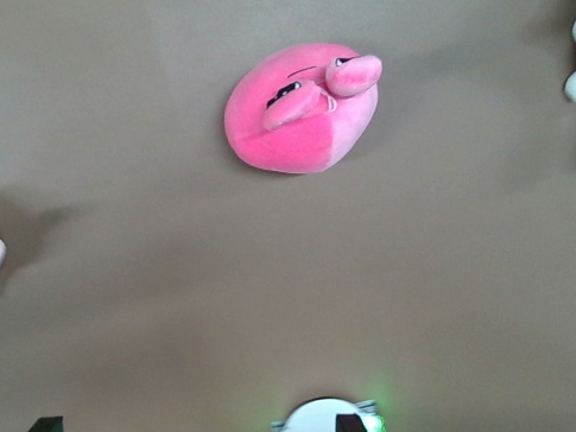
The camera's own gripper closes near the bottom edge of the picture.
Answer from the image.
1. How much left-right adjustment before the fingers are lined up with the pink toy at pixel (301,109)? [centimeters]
I'd say 8.3 cm to the right.
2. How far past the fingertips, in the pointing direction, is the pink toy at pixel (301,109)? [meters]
0.307 m or so.
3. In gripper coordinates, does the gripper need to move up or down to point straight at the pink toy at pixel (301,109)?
Shift up.
